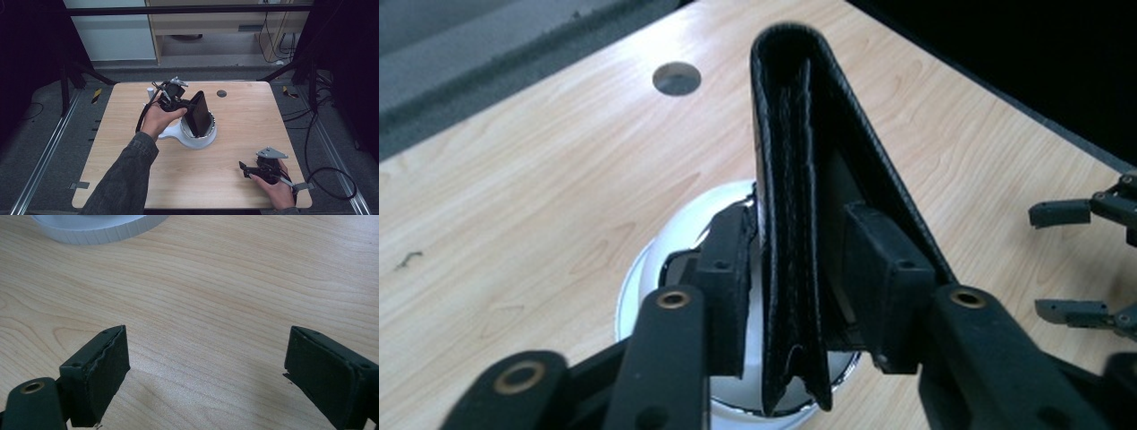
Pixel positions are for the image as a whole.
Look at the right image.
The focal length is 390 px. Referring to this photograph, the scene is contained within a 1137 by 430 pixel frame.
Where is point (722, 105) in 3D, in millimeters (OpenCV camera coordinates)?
(-35, -110, 388)

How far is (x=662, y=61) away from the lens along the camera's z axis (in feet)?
1.341

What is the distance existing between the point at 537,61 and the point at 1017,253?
4.504ft

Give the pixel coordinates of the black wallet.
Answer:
(799, 223)

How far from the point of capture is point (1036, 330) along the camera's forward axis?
0.307m

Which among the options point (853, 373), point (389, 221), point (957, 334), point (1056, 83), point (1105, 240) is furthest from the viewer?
point (1056, 83)

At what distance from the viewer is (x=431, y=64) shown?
3.818 feet

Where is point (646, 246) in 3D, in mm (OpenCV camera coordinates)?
(-88, 24, 306)

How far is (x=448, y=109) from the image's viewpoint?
1097 millimetres

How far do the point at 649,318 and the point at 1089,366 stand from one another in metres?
0.372

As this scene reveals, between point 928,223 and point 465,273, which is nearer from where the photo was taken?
point 465,273

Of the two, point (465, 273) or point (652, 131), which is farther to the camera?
point (652, 131)

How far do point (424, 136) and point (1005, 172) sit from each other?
4.416 feet

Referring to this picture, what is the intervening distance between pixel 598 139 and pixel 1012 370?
1.192ft

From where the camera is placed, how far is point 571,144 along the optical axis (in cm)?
34.9

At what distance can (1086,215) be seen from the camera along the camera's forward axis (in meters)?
0.307

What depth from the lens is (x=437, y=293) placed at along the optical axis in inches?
10.93

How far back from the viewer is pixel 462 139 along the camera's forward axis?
0.340 m
